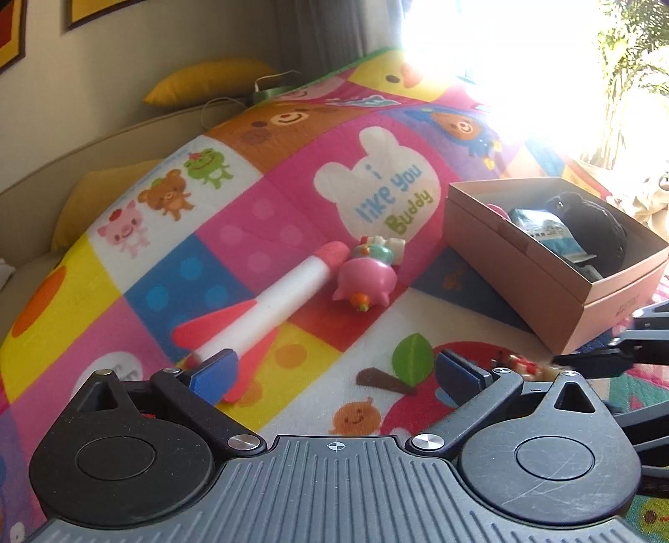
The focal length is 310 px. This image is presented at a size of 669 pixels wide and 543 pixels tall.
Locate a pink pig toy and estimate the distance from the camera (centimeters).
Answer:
[368,276], 24.6 centimeters

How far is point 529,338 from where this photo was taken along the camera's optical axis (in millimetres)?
205

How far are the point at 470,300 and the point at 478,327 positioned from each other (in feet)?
0.11

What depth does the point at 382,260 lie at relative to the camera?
264 mm

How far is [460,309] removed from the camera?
24.4 centimetres

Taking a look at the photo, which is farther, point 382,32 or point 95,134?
point 95,134

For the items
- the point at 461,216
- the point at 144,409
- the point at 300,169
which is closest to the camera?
the point at 144,409

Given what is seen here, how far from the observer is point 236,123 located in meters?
0.36

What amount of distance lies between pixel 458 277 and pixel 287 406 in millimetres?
192

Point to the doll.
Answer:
(523, 364)

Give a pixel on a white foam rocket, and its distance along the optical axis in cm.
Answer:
(268, 309), 22.6 cm

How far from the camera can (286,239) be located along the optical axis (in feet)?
0.99

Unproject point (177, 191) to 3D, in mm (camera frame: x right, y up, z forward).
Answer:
(-166, 89, 292)

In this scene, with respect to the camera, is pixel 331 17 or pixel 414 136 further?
pixel 331 17

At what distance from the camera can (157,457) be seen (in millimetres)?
49

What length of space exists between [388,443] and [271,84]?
2.638 feet

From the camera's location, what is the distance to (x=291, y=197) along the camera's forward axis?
313 millimetres

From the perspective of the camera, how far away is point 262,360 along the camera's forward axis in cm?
21.8

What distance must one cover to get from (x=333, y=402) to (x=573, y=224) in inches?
11.41

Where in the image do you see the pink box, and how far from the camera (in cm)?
(544, 288), 19.0 cm

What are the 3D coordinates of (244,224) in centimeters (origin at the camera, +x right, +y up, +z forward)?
(-8.9, 5.1, 29.7)
